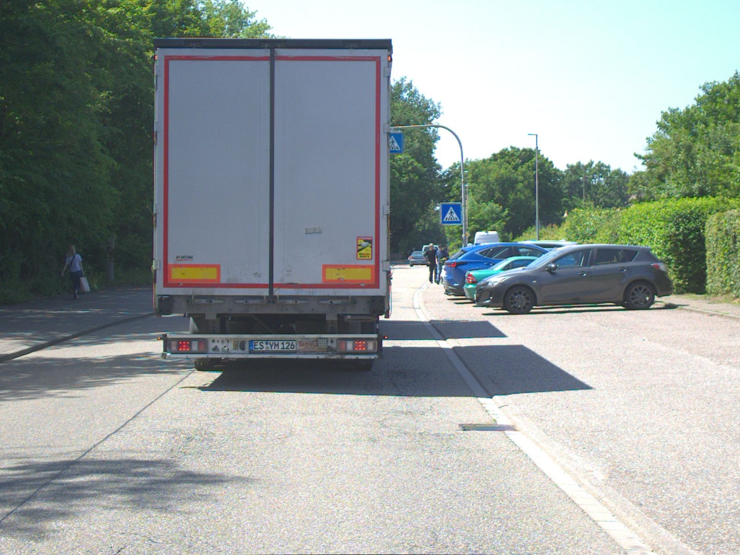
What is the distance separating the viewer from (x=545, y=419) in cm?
1468

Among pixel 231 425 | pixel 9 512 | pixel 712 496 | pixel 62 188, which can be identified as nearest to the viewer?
pixel 9 512

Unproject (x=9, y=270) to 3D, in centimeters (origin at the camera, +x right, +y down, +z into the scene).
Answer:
(-961, -19, 4222)

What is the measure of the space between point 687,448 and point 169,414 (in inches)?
200

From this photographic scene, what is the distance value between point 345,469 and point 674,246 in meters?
33.0

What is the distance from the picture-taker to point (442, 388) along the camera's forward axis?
707 inches

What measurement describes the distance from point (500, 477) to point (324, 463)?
1.34 m

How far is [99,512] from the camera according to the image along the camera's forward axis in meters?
8.98

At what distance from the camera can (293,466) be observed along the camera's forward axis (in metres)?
11.2

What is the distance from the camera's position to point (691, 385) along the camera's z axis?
55.8 ft

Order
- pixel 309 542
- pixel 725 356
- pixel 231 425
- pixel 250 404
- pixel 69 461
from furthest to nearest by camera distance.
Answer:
pixel 725 356 → pixel 250 404 → pixel 231 425 → pixel 69 461 → pixel 309 542

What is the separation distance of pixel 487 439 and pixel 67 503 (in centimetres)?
491

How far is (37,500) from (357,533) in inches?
86.8

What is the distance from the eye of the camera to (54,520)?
870 cm

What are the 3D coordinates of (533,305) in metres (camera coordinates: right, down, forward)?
(3.57, 0.61, 34.61)

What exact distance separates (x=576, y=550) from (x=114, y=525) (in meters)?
2.47

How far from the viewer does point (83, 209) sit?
4580cm

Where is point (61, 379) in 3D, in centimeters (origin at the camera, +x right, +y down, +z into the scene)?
(-377, 124, 1933)

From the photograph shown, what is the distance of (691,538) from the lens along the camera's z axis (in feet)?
27.8

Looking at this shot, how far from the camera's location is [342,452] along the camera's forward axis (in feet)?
40.1

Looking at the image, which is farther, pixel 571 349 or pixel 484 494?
pixel 571 349

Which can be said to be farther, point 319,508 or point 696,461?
point 696,461

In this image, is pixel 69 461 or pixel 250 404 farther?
pixel 250 404
